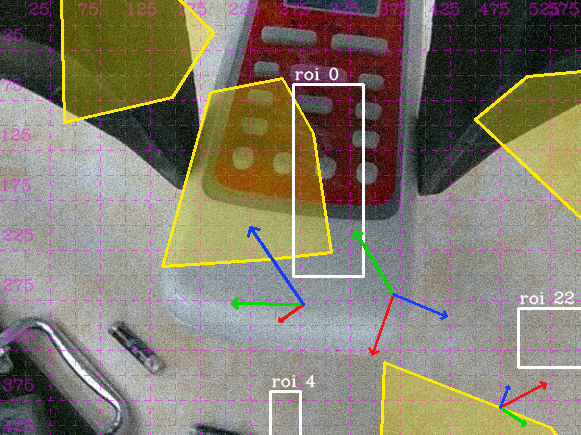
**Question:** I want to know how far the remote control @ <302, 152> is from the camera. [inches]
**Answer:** 5.2in.

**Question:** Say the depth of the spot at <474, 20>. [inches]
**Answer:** 3.7in.

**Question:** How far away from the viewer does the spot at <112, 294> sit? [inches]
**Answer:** 14.9in.

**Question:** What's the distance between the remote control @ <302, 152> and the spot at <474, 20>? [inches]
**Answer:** 2.0in.

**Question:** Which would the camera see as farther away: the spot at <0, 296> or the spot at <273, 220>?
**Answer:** The spot at <0, 296>.

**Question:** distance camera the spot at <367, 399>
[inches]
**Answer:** 12.7in.

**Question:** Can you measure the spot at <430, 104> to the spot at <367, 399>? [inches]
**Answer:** 9.3in.

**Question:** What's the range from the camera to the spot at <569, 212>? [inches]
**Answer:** 10.7in.

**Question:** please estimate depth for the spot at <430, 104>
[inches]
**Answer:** 4.9in.

